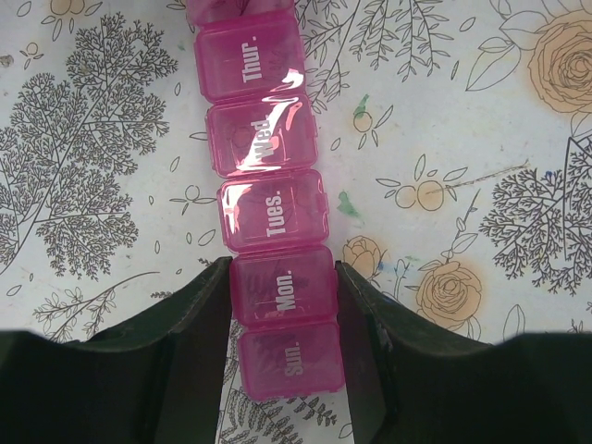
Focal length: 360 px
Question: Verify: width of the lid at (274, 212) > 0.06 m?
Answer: No

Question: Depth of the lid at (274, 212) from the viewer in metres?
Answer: 0.133 m, roughly.

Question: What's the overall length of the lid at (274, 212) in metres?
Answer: Roughly 0.039 m.

